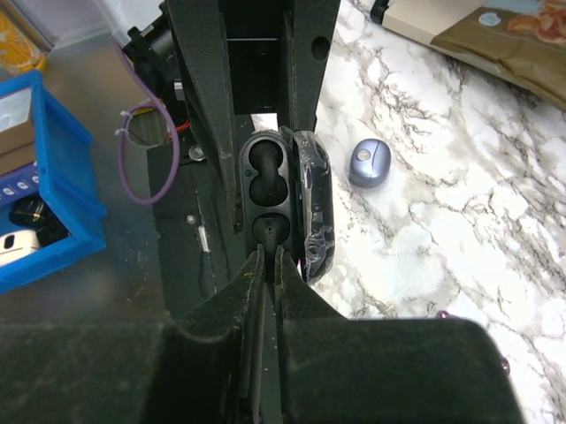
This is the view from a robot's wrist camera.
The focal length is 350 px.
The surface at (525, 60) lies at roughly 40.5cm from the camera.
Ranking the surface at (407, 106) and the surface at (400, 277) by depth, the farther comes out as the surface at (407, 106).
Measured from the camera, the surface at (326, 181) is 13.6cm away.
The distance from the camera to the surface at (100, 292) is 42.4cm.
